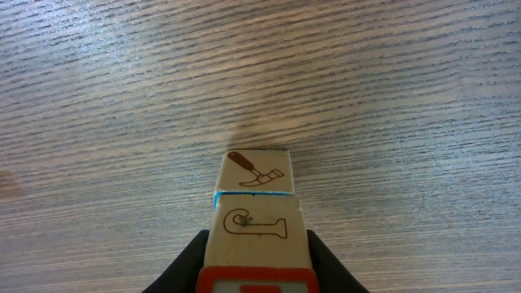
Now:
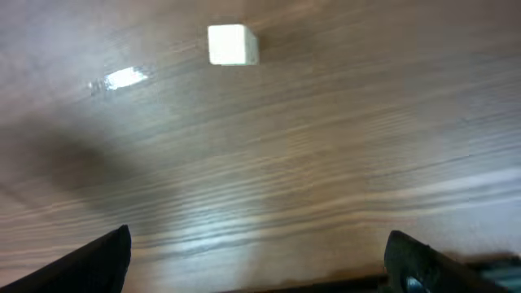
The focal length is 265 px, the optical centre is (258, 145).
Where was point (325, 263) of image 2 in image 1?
out of view
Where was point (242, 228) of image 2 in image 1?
out of view
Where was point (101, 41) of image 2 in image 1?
out of view
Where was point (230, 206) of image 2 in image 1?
out of view
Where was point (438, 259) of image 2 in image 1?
on the gripper
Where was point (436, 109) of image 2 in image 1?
out of view
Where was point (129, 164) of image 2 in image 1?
out of view
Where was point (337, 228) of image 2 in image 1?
out of view
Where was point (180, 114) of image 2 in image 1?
[111, 258]
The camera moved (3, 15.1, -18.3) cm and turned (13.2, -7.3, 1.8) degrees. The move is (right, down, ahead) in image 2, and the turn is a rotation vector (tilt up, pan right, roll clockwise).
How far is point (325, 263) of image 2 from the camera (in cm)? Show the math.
In image 1: out of view, so can't triangulate
Estimated depth ≈ 37.0 cm
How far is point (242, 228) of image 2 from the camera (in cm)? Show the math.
In image 1: out of view, so can't triangulate
Estimated depth ≈ 37.3 cm
